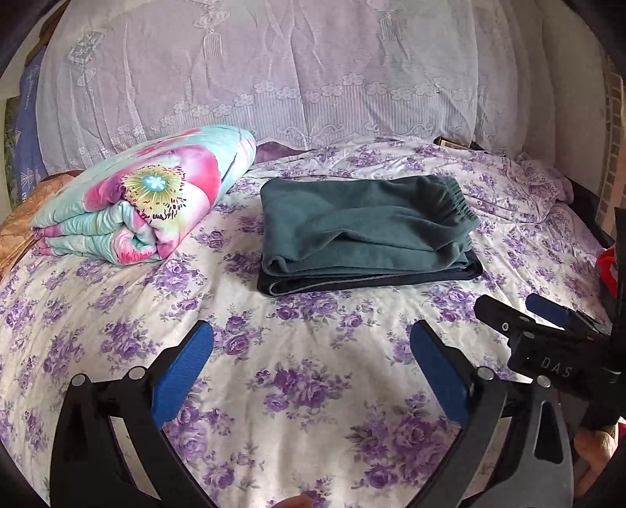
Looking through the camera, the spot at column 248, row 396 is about 0.14 meters away.
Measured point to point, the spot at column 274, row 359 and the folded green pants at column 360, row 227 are 0.16 meters apart.
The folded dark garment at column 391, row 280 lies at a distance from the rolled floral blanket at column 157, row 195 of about 0.28 meters.
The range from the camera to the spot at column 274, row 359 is 0.17 meters.
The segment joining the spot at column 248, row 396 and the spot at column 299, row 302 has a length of 0.11 meters.
